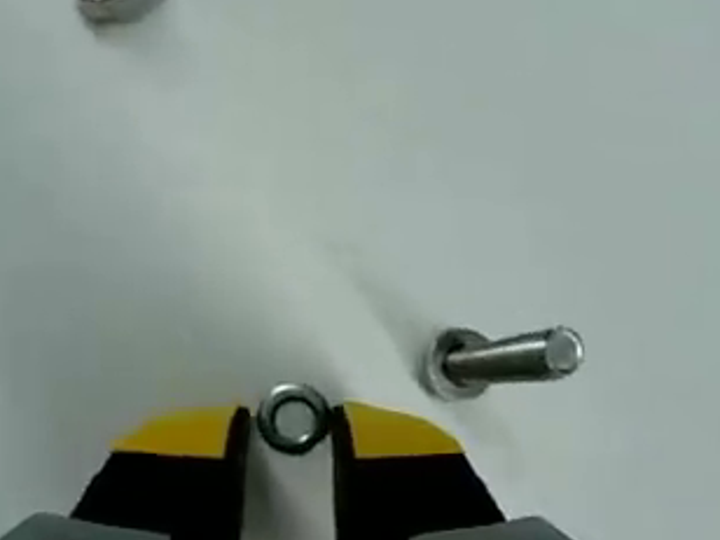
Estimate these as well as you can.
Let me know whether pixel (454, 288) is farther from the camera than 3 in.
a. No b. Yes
b
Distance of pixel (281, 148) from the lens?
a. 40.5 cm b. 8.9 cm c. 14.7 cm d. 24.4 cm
c
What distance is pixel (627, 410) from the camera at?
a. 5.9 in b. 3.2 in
a
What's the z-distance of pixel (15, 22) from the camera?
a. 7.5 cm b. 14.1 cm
b
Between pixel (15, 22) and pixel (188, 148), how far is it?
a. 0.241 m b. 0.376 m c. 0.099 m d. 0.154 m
c
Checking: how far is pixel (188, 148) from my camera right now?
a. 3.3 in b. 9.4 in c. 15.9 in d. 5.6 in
d
